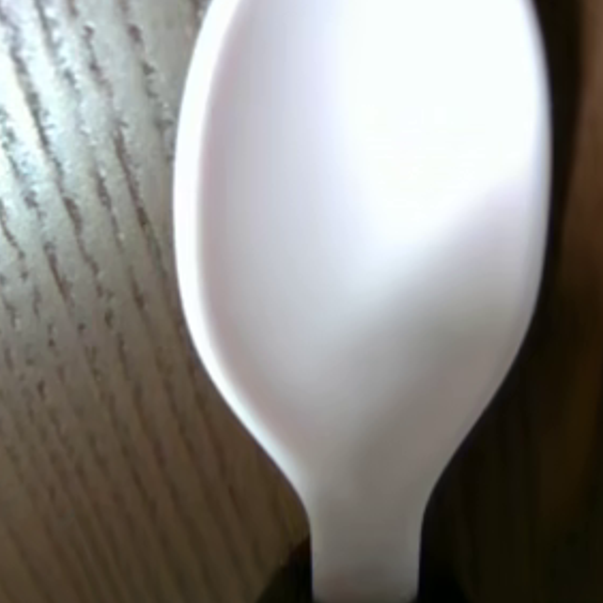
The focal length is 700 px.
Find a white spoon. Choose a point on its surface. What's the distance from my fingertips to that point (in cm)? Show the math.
Where the fingertips would meet: at (345, 602), depth ~ 9.5 cm
White spoon: at (360, 206), depth ~ 6.6 cm
Forward = object depth - fingertip depth = 6.6 - 9.5 = -2.9 cm
Right of the fingertips ~ 0.2 cm
Down from the fingertips ~ -4.8 cm
Straight-line distance = sqrt(forward**2 + right**2 + down**2) = sqrt((-2.9)**2 + 0.2**2 + (-4.8)**2) = 5.6 cm
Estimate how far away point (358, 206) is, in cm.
6.6
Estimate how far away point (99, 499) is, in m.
0.09
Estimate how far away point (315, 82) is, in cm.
6.1
